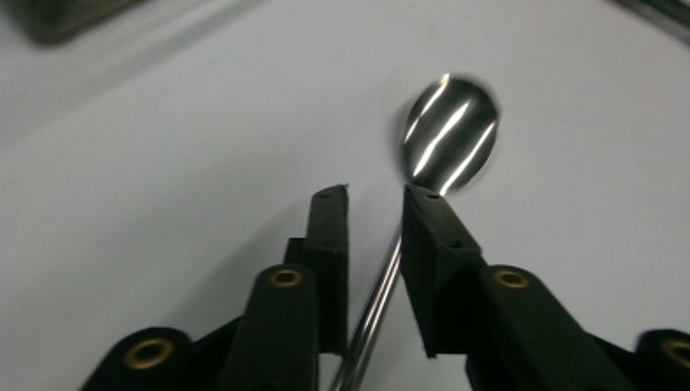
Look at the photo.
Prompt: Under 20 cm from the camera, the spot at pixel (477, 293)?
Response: yes

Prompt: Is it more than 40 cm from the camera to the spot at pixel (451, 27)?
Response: no

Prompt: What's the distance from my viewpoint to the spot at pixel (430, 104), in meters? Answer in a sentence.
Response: From the lens, the spot at pixel (430, 104) is about 0.167 m away.

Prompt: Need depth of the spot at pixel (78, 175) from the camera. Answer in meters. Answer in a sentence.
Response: The distance between the lens and the spot at pixel (78, 175) is 0.134 m.

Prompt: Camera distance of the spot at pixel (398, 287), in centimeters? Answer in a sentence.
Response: The spot at pixel (398, 287) appears at a camera distance of 13.3 cm.

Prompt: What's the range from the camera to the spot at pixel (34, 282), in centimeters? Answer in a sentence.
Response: The camera sees the spot at pixel (34, 282) at a depth of 11.7 cm.

